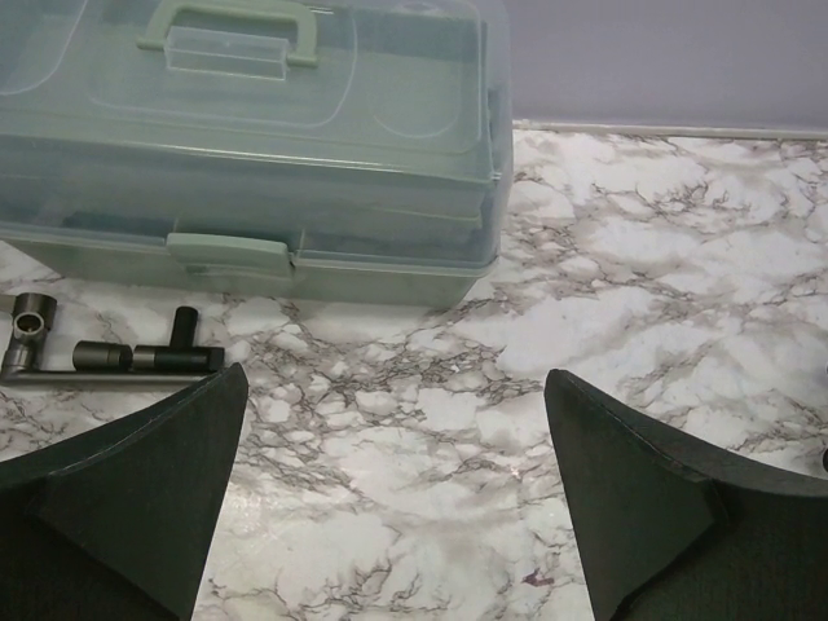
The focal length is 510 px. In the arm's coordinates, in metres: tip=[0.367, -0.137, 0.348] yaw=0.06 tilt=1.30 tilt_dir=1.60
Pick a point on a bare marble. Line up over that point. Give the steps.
Bare marble: at (395, 492)
Spot straight below the gripper: (368, 492)
Offset right in the image ≈ 0.024 m
Offset up in the image ≈ 0.002 m
Image right, in the arm's axes = (cos(yaw), sin(yaw)) = (cos(0.06), sin(0.06)) = (0.998, 0.060)
Image up, in the arm's axes = (-sin(yaw), cos(yaw)) = (-0.060, 0.998)
Move = offset right × image right + offset up × image up = 0.024 × (0.998, 0.060) + 0.002 × (-0.060, 0.998) = (0.024, 0.003) m
Target = tip + move = (0.367, -0.137) + (0.024, 0.003) = (0.391, -0.134) m
Distance to move = √(0.024² + 0.003²) = 0.024 m
Lined up before the move (within 0.02 m)? 0.024 ≥ 0.02, so no
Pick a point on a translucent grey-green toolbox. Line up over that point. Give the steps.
Translucent grey-green toolbox: at (263, 148)
Spot straight below the gripper: (368, 492)
Offset right in the image ≈ -0.081 m
Offset up in the image ≈ 0.189 m
Image right, in the arm's axes = (cos(yaw), sin(yaw)) = (cos(0.06), sin(0.06)) = (0.998, 0.060)
Image up, in the arm's axes = (-sin(yaw), cos(yaw)) = (-0.060, 0.998)
Move = offset right × image right + offset up × image up = -0.081 × (0.998, 0.060) + 0.189 × (-0.060, 0.998) = (-0.092, 0.184) m
Target = tip + move = (0.367, -0.137) + (-0.092, 0.184) = (0.275, 0.047) m
Distance to move = √((-0.092)² + 0.184²) = 0.206 m
Lined up before the move (within 0.02 m)? 0.206 ≥ 0.02, so no
